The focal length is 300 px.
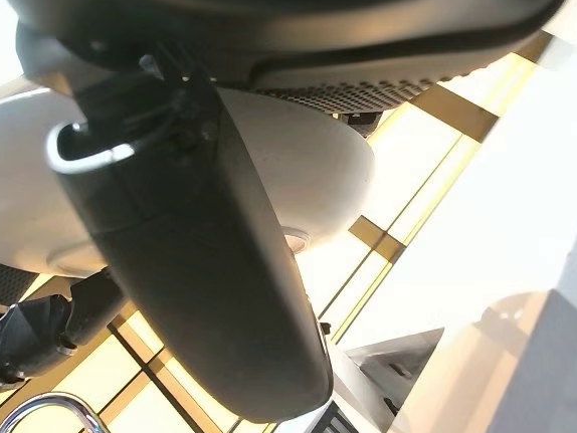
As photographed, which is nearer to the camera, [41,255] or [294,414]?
[294,414]

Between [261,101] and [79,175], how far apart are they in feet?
0.17

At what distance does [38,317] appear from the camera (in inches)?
6.81

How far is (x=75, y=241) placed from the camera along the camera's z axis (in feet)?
0.40

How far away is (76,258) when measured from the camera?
0.460 feet

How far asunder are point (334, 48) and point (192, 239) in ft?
0.15

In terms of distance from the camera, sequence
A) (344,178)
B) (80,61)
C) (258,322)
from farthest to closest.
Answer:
(344,178) > (258,322) > (80,61)

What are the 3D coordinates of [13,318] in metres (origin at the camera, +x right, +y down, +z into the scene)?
(-0.163, 0.061, 0.174)

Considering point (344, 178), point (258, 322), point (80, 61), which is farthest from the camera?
point (344, 178)

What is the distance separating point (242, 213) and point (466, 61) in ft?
0.20

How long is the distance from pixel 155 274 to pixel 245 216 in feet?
0.08

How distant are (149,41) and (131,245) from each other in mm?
38

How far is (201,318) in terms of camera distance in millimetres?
69

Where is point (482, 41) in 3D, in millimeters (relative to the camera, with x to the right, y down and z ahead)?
(40, -37, 66)

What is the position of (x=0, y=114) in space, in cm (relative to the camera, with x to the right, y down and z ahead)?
(-9.1, -3.2, 9.4)

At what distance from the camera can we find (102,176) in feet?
0.18

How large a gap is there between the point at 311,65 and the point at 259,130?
0.108 feet

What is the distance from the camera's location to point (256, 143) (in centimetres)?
9.6

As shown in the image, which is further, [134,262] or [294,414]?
[294,414]

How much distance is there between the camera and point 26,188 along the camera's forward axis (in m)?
0.10

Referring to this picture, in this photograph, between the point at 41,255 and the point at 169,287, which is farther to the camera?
the point at 41,255

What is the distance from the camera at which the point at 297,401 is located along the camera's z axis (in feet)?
0.28

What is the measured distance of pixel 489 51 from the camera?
0.07m
